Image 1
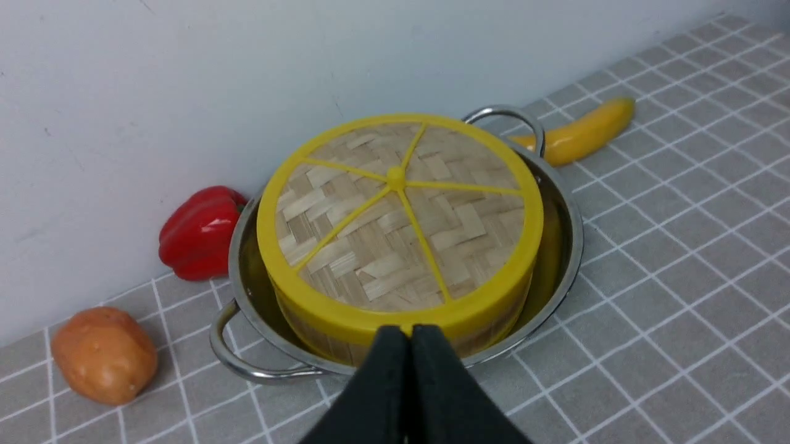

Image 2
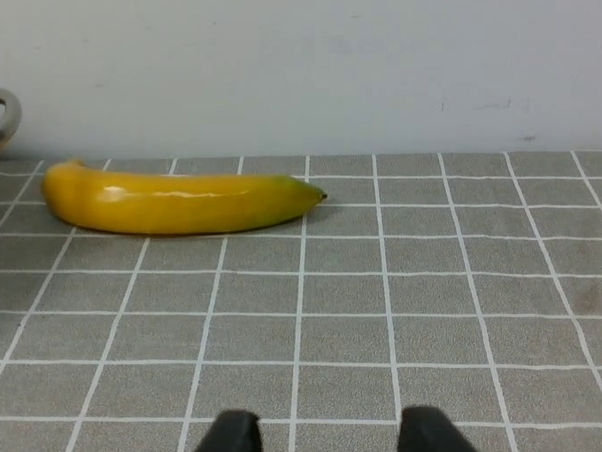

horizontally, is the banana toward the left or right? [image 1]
right
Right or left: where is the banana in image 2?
left
